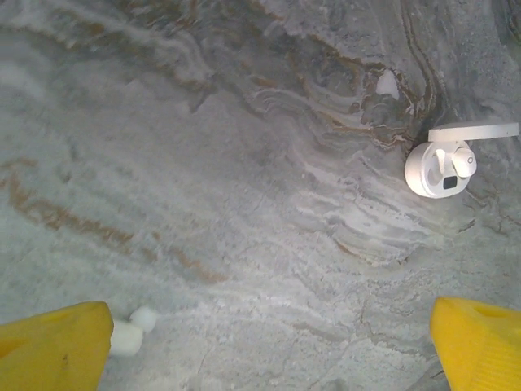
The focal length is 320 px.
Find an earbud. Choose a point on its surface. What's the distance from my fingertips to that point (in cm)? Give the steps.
Where the fingertips would meet: at (269, 316), depth ≈ 9.3 cm
Earbud: at (464, 158), depth ≈ 22.0 cm
Ahead = object depth - fingertip depth = 22.0 - 9.3 = 12.7 cm
Right of the fingertips ≈ 13.8 cm
Down from the fingertips ≈ -6.1 cm
Total distance = √(ahead² + right² + down²) = √(12.7² + 13.8² + (-6.1)²) = 19.7 cm
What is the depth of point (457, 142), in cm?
22.6
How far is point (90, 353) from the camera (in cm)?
8.4
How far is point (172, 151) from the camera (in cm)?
15.4
